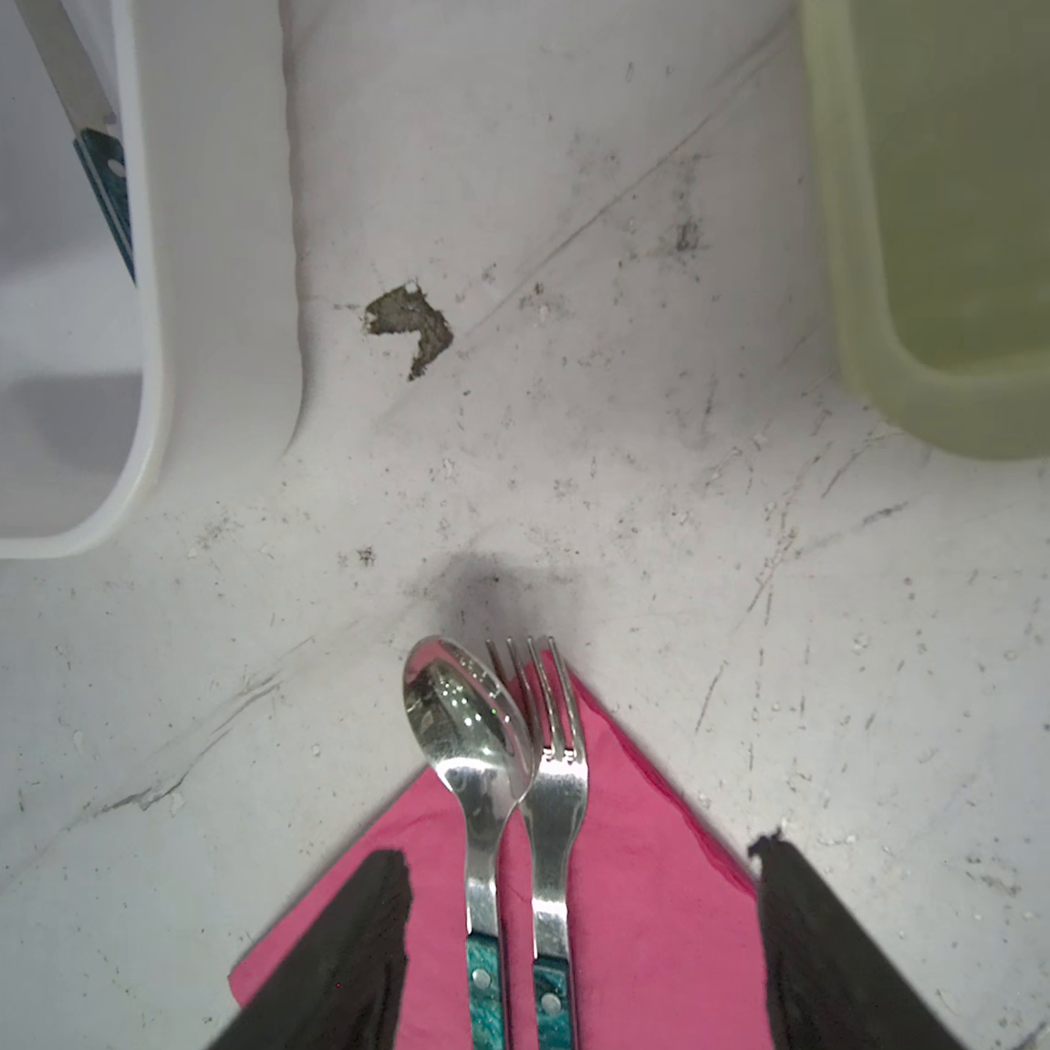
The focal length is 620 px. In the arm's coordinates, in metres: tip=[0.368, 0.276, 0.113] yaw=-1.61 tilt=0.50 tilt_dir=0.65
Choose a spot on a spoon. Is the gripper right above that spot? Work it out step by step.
Spoon: pixel (466, 719)
Where the gripper would land: (671, 678)
Error right in the picture ≈ -0.055 m
Error up in the picture ≈ -0.009 m
Picture right, in the arm's axes = (cos(yaw), sin(yaw)) = (cos(-1.61), sin(-1.61)) = (-0.039, -0.999)
Picture up, in the arm's axes = (-sin(yaw), cos(yaw)) = (0.999, -0.039)
Move = error right × picture right + error up × picture up = -0.055 × (-0.039, -0.999) + (-0.009) × (0.999, -0.039) = (-0.007, 0.055) m
New position = tip + move = (0.368, 0.276) + (-0.007, 0.055) = (0.361, 0.331) m
Distance to move = √((-0.007)² + 0.055²) = 0.055 m
Lined up (within 0.02 m)? 0.055 ≥ 0.02, so no
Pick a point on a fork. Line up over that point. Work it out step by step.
Fork: pixel (557, 791)
Where the gripper would land: (671, 678)
Error right in the picture ≈ -0.035 m
Error up in the picture ≈ -0.035 m
Picture right, in the arm's axes = (cos(yaw), sin(yaw)) = (cos(-1.61), sin(-1.61)) = (-0.039, -0.999)
Picture up, in the arm's axes = (-sin(yaw), cos(yaw)) = (0.999, -0.039)
Move = error right × picture right + error up × picture up = -0.035 × (-0.039, -0.999) + (-0.035) × (0.999, -0.039) = (-0.034, 0.036) m
New position = tip + move = (0.368, 0.276) + (-0.034, 0.036) = (0.334, 0.312) m
Distance to move = √((-0.034)² + 0.036²) = 0.050 m
Lined up before moving (within 0.02 m)? 0.050 ≥ 0.02, so no
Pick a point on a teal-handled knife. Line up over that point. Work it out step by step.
Teal-handled knife: pixel (70, 69)
Where the gripper would land: (671, 678)
Error right in the picture ≈ -0.211 m
Error up in the picture ≈ 0.190 m
Picture right, in the arm's axes = (cos(yaw), sin(yaw)) = (cos(-1.61), sin(-1.61)) = (-0.039, -0.999)
Picture up, in the arm's axes = (-sin(yaw), cos(yaw)) = (0.999, -0.039)
Move = error right × picture right + error up × picture up = -0.211 × (-0.039, -0.999) + 0.190 × (0.999, -0.039) = (0.198, 0.203) m
New position = tip + move = (0.368, 0.276) + (0.198, 0.203) = (0.566, 0.479) m
Distance to move = √(0.198² + 0.203²) = 0.284 m
Lined up before moving (within 0.02 m)? 0.284 ≥ 0.02, so no
